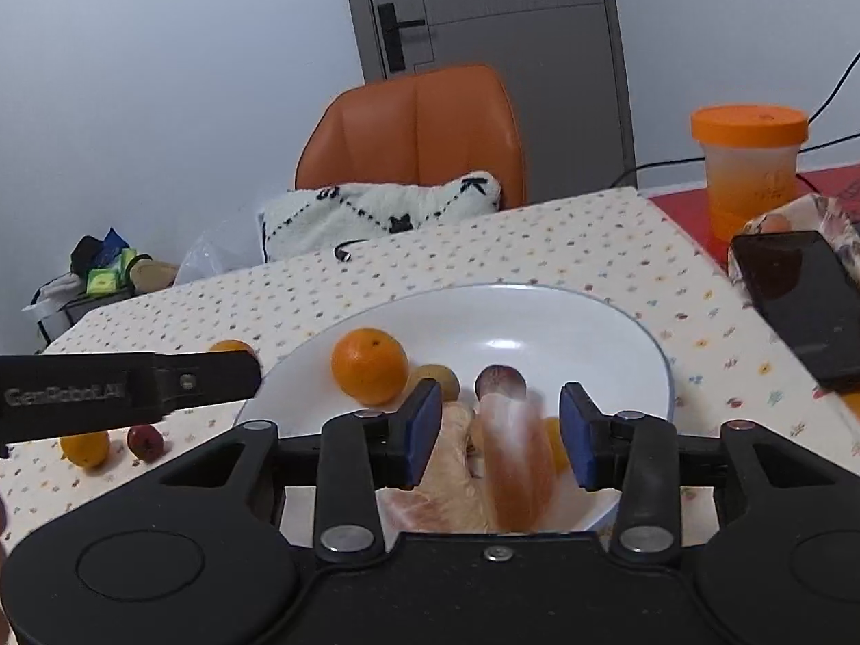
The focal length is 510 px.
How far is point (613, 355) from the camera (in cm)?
24.3
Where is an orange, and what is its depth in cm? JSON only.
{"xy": [367, 359], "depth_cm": 25.8}
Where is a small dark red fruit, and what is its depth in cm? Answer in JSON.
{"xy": [143, 439], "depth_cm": 24.6}
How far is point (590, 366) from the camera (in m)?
0.251
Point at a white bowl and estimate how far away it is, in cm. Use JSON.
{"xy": [553, 334], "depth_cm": 27.7}
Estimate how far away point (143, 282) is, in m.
1.515
